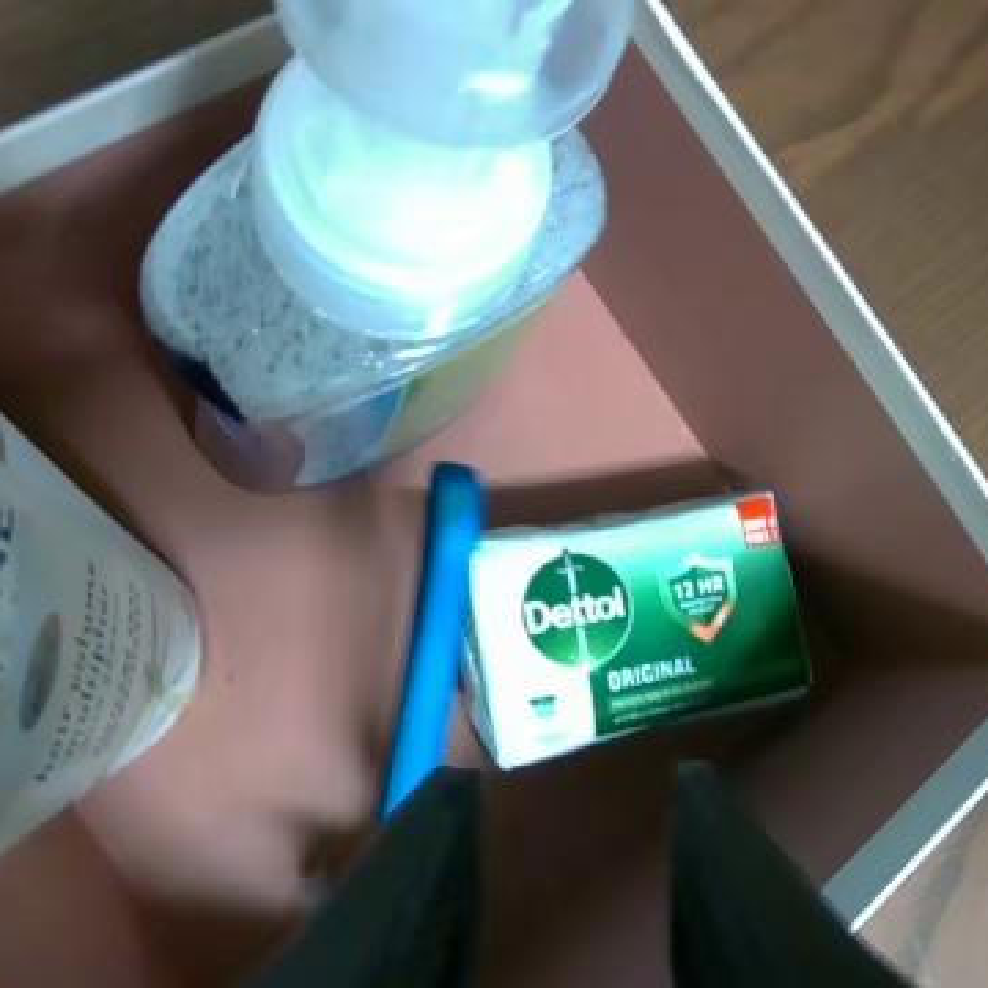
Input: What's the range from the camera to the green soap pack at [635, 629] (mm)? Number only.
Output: 219
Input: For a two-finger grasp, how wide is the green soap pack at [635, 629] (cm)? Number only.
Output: 5.1
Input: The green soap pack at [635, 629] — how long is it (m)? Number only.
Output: 0.087
